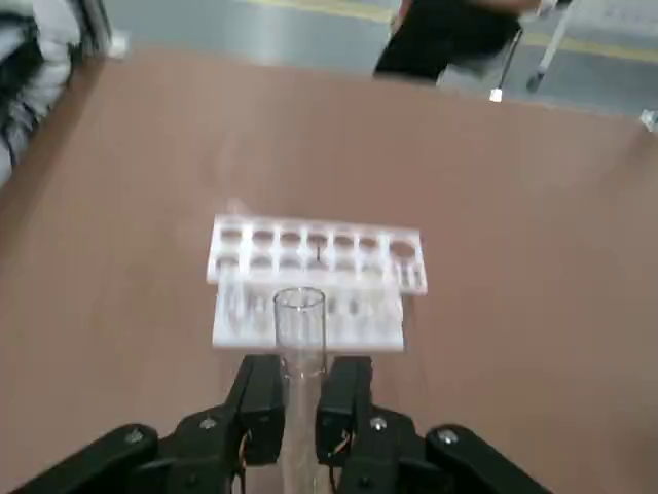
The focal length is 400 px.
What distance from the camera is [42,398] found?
38.1 centimetres

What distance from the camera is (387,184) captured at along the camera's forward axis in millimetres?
617

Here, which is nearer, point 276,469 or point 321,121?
point 276,469

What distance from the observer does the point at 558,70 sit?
2495 mm

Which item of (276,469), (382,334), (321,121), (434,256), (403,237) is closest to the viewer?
(276,469)

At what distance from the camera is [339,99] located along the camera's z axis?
0.720 metres

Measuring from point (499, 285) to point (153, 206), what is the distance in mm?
478

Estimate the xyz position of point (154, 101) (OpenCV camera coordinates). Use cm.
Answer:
(-28.9, -24.4, 64.3)

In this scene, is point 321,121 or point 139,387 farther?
point 321,121

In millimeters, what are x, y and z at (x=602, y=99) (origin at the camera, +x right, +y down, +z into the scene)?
(1640, -920, 2386)

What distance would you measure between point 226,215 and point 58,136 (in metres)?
0.284

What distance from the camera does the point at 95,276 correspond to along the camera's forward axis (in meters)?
0.459

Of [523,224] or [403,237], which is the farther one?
[523,224]

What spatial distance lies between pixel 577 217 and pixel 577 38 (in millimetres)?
2905

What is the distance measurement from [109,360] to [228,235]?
0.595 ft

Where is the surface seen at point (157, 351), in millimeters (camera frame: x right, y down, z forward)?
(-186, 107, 423)

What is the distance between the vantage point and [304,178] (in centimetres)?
59.7

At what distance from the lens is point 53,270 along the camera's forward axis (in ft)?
1.499

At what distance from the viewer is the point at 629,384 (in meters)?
0.487

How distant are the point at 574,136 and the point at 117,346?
0.852 m

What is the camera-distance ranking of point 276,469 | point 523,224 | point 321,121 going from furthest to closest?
point 321,121 → point 523,224 → point 276,469

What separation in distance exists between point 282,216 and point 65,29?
51.2 cm

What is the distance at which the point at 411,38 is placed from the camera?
1.340 meters
